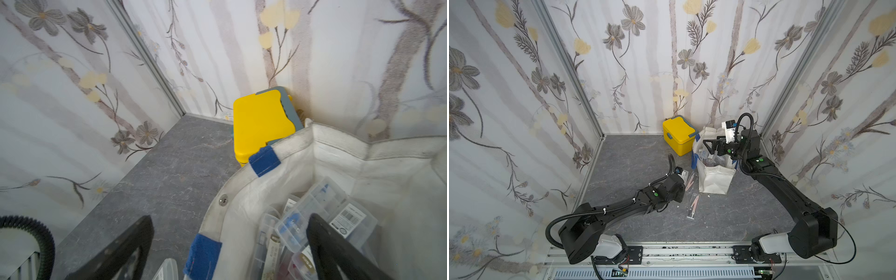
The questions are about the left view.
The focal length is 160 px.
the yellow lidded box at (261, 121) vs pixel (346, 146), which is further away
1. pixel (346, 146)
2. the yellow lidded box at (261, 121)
2.
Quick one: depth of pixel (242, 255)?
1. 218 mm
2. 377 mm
1.
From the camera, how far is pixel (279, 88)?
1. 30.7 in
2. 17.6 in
2.
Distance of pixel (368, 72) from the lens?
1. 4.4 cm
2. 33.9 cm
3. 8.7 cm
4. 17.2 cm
2.
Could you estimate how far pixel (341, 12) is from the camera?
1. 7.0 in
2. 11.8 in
2.
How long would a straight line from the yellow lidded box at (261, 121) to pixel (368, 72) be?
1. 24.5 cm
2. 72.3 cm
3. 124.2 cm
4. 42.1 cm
1.
